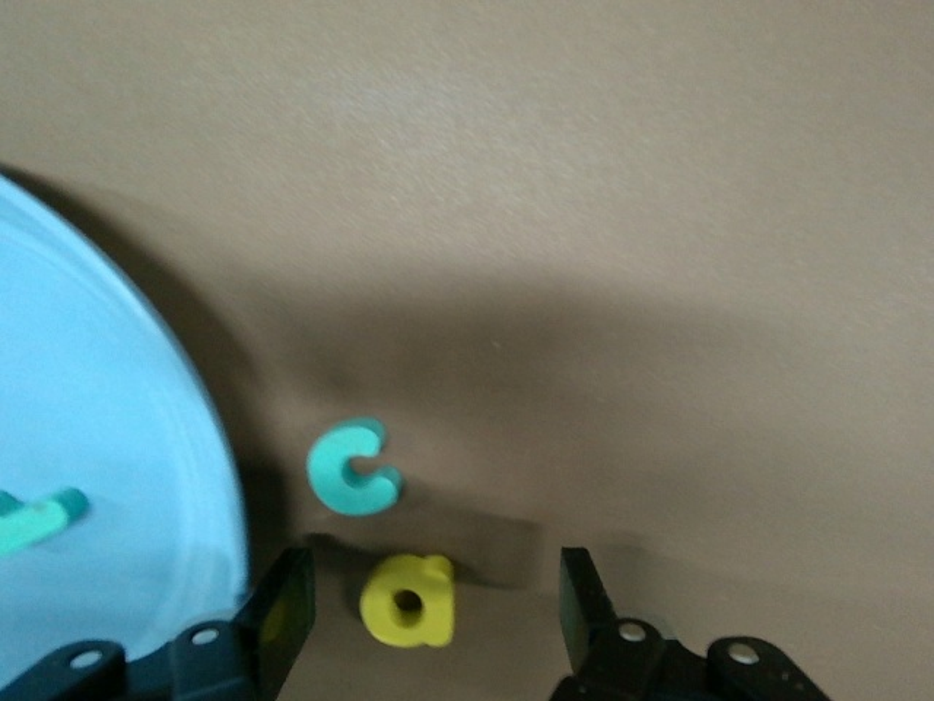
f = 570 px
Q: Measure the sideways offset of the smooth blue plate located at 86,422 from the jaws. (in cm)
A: About 9.0cm left, I think.
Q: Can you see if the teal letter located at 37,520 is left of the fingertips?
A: yes
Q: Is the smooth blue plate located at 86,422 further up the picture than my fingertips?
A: Yes.
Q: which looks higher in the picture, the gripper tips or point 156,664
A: In the picture, the gripper tips appear higher than point 156,664.
